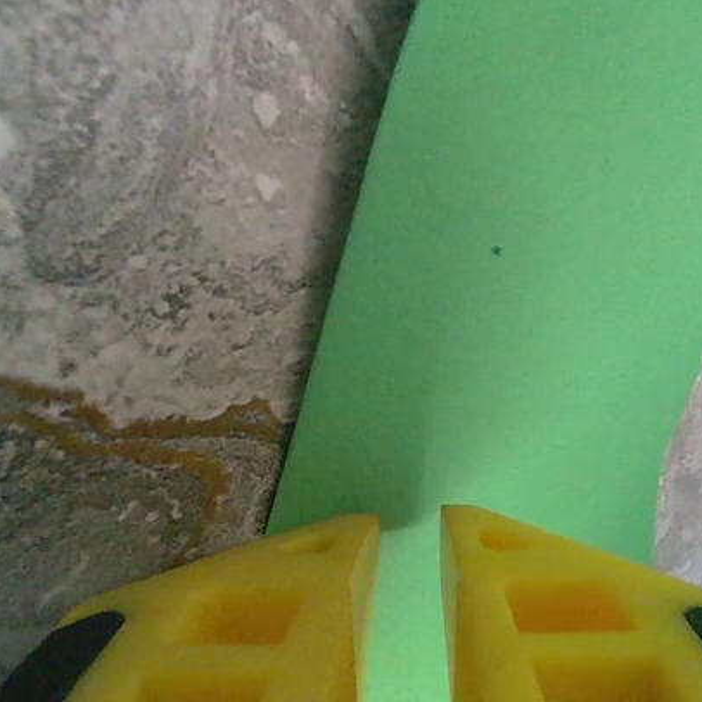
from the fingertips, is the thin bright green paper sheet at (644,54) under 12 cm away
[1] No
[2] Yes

[2]

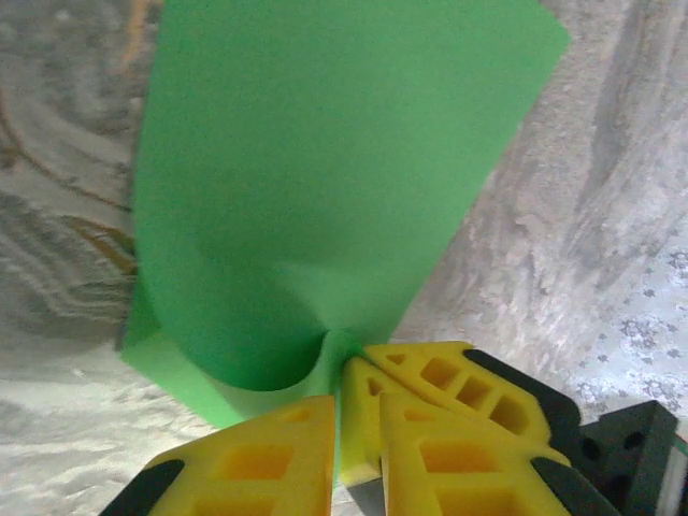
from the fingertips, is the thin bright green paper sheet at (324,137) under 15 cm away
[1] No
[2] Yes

[2]

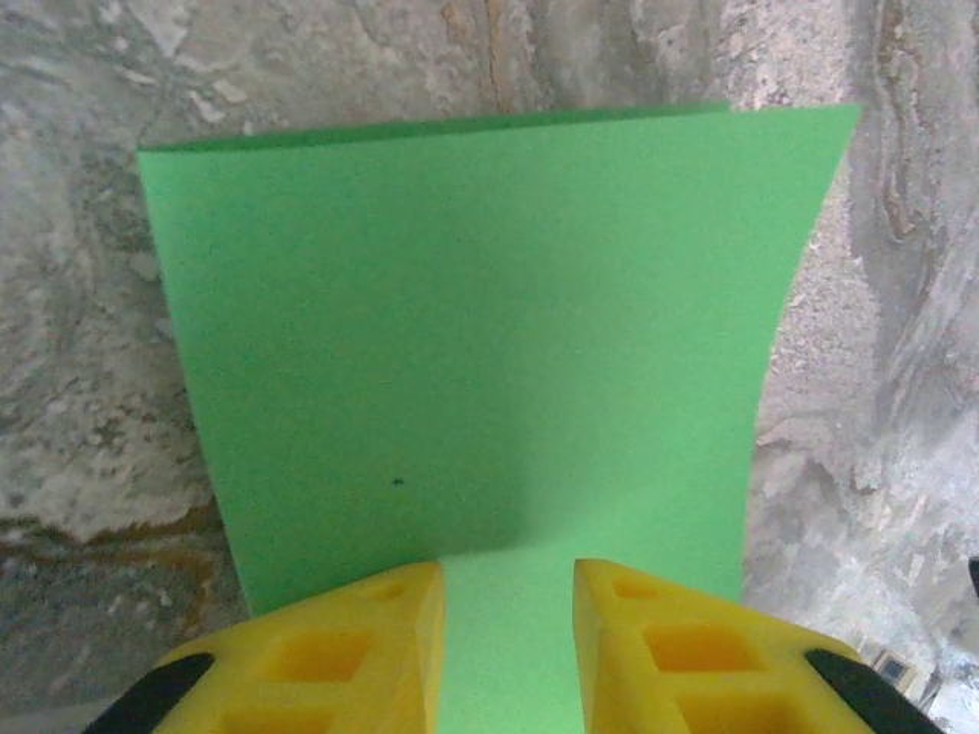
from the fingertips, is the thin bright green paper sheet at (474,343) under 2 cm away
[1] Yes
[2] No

[2]

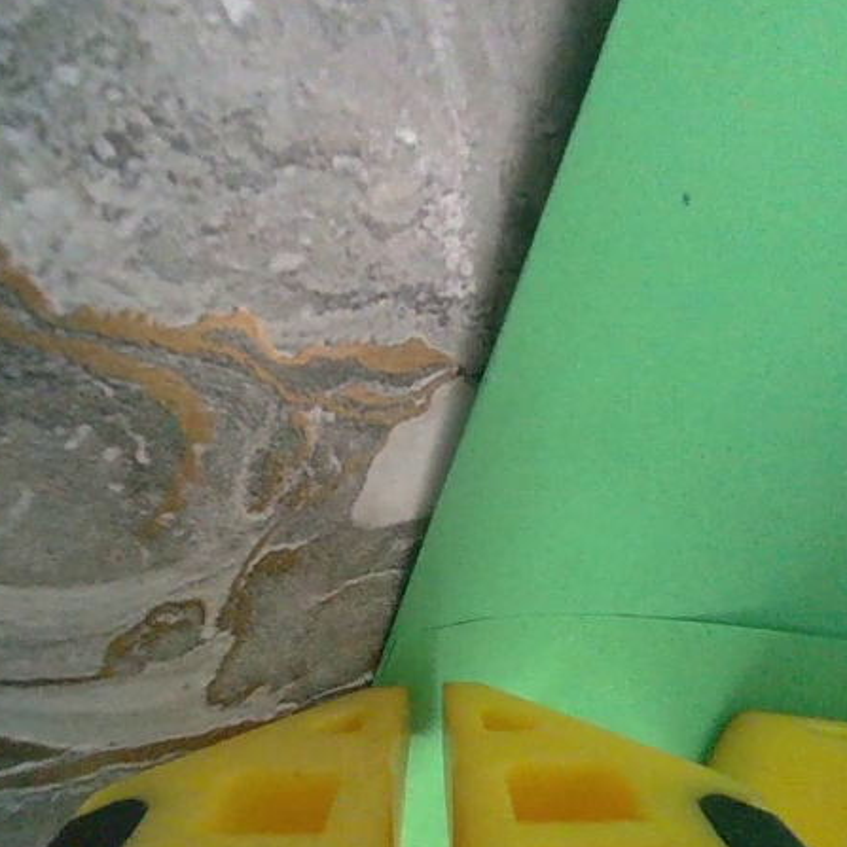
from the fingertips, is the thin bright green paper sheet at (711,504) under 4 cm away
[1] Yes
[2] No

[2]

